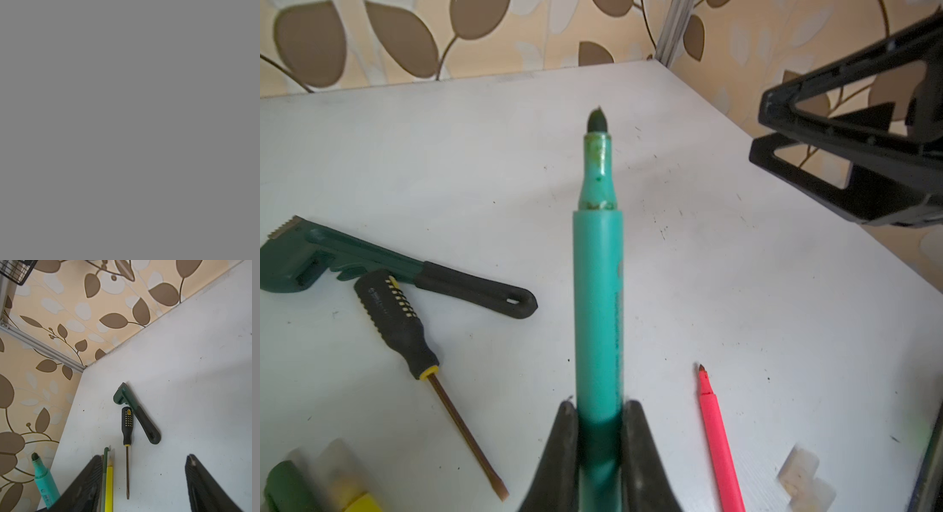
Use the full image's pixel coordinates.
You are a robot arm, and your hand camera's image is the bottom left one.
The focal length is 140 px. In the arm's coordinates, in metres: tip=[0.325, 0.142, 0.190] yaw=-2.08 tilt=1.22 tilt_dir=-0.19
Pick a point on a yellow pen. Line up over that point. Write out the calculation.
Yellow pen: pixel (109, 487)
Spot straight below the gripper: (223, 479)
Error right in the image ≈ -0.252 m
Error up in the image ≈ -0.003 m
Image right, in the arm's axes = (cos(yaw), sin(yaw)) = (cos(-2.08), sin(-2.08)) = (-0.487, -0.873)
Image up, in the arm's axes = (-sin(yaw), cos(yaw)) = (0.873, -0.487)
Move = error right × image right + error up × image up = -0.252 × (-0.487, -0.873) + (-0.003) × (0.873, -0.487) = (0.120, 0.221) m
Target = tip + move = (0.325, 0.142) + (0.120, 0.221) = (0.445, 0.363) m
Distance to move = √(0.120² + 0.221²) = 0.251 m
Lined up before moving (within 0.02 m)? 0.251 ≥ 0.02, so no
